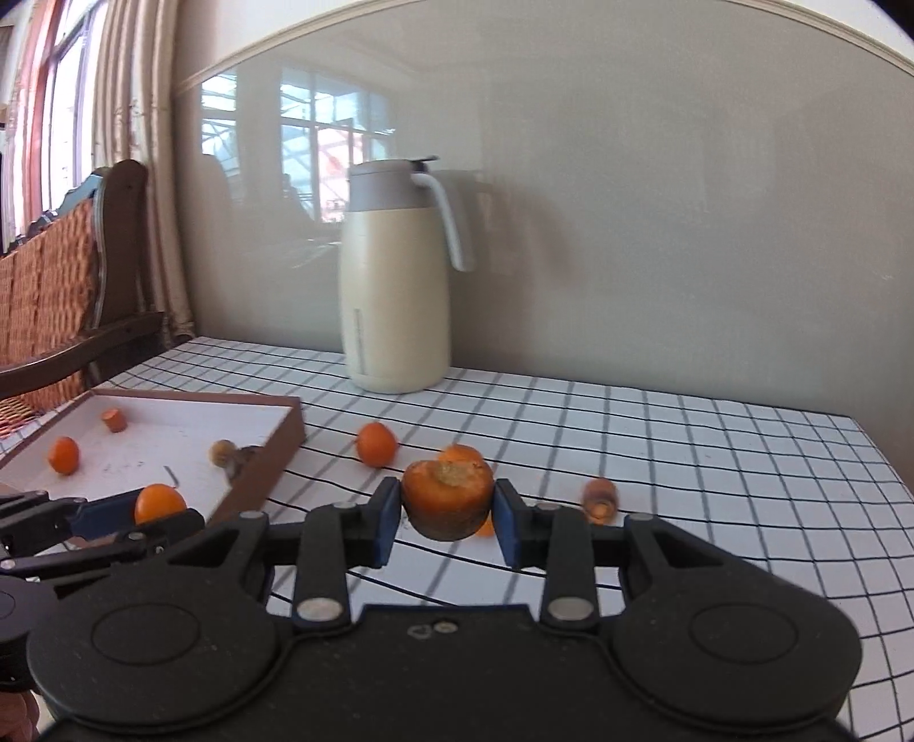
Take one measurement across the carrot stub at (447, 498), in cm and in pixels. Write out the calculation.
Actual span ≈ 2.7 cm
Endpoints: (447, 461), (447, 540)
Span in pixels = 540 − 461 = 79 px
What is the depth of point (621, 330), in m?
0.52
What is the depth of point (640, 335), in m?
0.51
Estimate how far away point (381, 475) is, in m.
0.37
